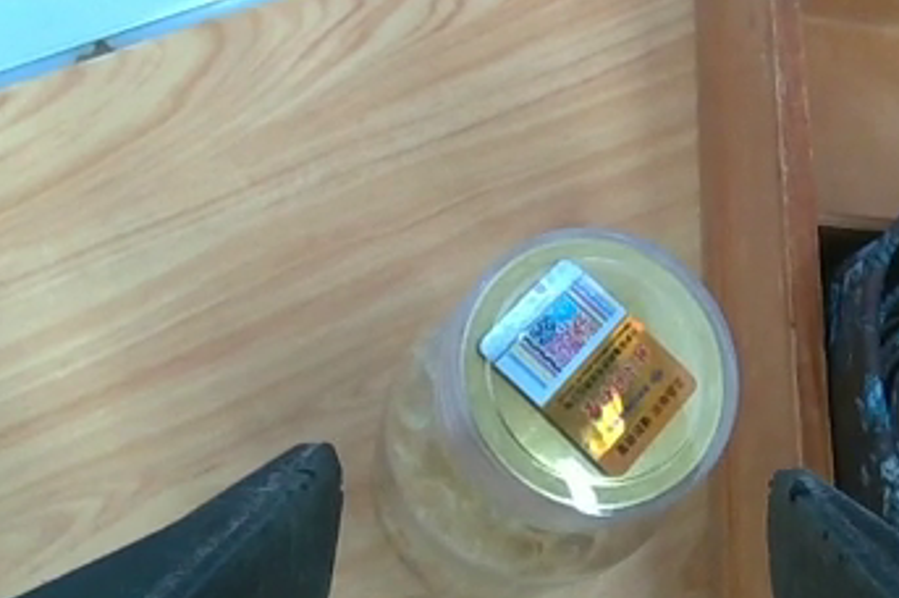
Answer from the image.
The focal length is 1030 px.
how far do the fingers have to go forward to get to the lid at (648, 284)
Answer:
Roughly 0.015 m
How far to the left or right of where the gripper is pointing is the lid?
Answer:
Right by 0.013 m
